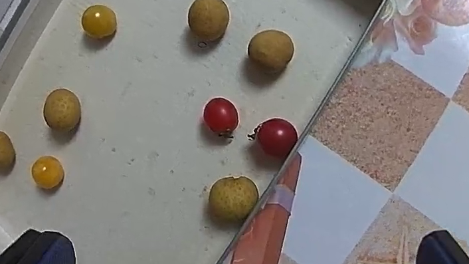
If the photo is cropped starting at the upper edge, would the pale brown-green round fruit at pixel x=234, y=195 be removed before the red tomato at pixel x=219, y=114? no
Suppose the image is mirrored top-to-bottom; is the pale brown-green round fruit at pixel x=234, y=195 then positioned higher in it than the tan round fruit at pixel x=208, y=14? yes
